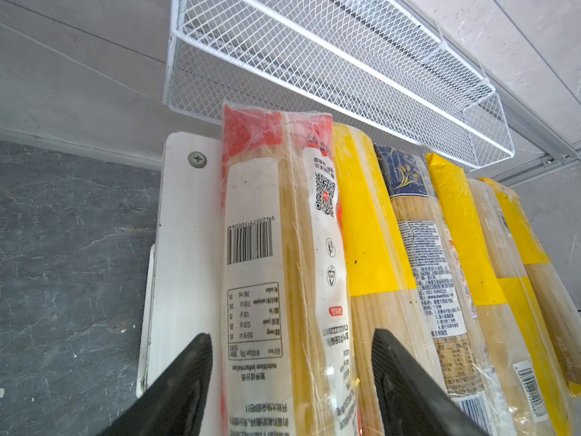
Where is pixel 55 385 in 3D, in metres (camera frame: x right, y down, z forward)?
(-0.315, 0.210, 0.342)

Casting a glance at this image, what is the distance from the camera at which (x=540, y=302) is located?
1.013ft

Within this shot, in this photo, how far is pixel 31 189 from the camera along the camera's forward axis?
15.22 inches

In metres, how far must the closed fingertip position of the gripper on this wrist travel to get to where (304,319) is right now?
0.024

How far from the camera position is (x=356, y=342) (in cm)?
15.4

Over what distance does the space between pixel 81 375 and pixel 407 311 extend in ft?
1.457

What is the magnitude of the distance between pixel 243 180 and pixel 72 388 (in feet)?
1.364

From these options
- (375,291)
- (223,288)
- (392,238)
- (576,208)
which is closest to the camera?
(223,288)

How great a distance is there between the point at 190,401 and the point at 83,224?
44.9 cm

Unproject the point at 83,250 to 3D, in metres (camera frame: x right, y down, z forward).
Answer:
(-0.330, 0.047, 0.397)

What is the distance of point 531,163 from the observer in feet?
1.996

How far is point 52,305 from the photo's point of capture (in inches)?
14.25

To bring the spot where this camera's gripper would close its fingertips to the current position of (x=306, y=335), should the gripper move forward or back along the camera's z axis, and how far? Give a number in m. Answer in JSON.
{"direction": "forward", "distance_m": 0.021}

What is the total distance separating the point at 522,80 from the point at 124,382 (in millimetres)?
763

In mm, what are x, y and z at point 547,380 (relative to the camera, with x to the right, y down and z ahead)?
(258, 152, 248)

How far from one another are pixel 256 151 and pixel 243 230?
1.78 inches

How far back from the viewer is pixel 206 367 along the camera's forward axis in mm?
93

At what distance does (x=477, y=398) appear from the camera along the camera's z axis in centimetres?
18.0

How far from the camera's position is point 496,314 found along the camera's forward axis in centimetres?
22.4

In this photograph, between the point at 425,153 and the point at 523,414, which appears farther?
the point at 425,153

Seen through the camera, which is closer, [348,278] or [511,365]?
[348,278]

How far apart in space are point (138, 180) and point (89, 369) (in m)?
0.288

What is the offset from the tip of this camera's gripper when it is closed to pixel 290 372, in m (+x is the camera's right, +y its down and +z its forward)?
(-0.001, 0.018, 0.017)

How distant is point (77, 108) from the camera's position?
14.74 inches

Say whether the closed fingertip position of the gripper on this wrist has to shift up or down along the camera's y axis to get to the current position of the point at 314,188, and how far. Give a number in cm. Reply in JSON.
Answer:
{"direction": "up", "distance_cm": 6.3}

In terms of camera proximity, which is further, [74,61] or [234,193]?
[74,61]

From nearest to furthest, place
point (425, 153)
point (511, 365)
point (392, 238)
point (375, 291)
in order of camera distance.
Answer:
point (375, 291)
point (392, 238)
point (511, 365)
point (425, 153)
